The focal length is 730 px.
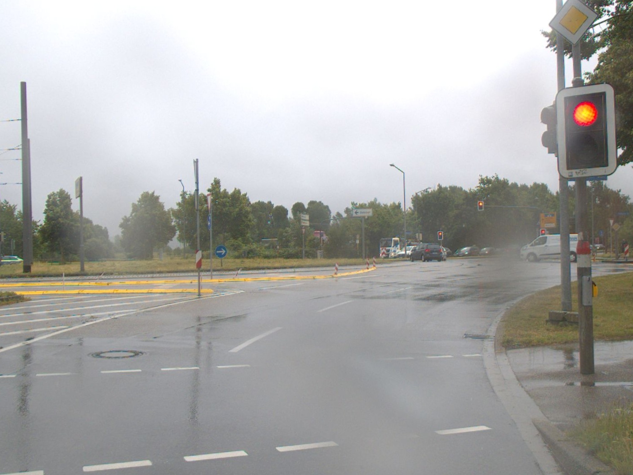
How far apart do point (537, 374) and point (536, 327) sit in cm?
396

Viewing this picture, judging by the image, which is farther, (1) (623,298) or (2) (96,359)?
(1) (623,298)

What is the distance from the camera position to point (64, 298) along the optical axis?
19639mm

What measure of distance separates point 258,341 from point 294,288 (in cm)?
1193

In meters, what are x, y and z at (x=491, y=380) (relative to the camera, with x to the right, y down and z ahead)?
(2.04, 1.59, 8.46)

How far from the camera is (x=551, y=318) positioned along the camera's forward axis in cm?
1263

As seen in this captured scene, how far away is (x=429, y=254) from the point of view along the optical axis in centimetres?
6640

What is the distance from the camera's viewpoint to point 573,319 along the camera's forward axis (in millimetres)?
12247

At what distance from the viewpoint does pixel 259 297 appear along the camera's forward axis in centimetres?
1998

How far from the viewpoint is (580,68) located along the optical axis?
28.0 ft

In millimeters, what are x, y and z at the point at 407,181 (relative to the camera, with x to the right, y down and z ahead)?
(5657, -3342, 45208)

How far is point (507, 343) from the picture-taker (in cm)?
1094

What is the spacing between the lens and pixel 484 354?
10.4 meters

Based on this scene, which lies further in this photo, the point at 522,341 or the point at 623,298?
the point at 623,298

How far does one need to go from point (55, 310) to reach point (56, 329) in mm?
3544

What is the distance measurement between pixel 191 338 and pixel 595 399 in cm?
1502

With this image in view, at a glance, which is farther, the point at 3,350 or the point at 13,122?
the point at 13,122

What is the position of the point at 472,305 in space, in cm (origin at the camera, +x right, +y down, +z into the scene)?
(370, 153, 1721)

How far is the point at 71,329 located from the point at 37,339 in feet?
4.41

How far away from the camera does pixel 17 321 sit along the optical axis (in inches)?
550

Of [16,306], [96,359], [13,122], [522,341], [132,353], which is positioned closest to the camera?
[96,359]

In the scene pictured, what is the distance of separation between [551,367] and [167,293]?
48.2 feet

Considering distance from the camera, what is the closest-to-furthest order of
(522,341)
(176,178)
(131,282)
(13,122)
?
(522,341) → (176,178) → (131,282) → (13,122)
